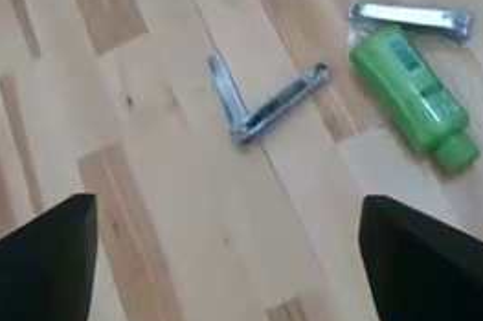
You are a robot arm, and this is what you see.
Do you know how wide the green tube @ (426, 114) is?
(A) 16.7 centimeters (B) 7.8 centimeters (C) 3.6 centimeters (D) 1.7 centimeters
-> C
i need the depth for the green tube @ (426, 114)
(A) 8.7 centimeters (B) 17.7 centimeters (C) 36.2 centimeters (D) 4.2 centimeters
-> C
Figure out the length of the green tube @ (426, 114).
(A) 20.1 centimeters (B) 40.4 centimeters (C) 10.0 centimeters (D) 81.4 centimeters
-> C
